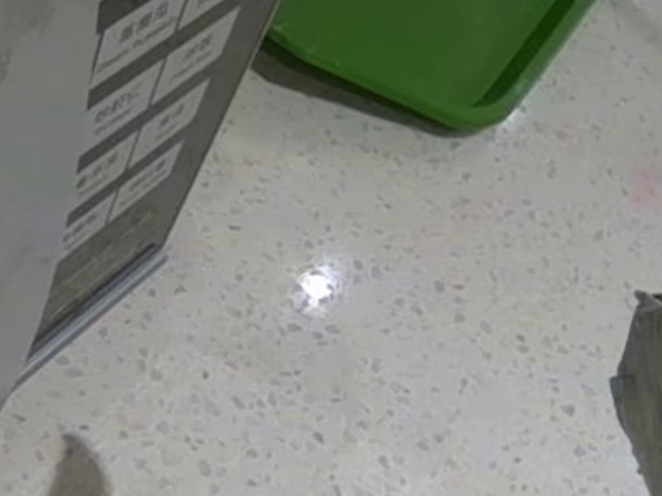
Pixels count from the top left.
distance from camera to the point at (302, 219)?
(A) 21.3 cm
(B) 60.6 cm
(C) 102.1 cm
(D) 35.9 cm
D

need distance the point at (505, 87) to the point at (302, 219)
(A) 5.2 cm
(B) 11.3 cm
B

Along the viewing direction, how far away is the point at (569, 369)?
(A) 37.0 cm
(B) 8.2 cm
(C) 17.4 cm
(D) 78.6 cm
A

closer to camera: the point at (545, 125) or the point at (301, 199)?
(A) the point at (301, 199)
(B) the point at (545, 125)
A

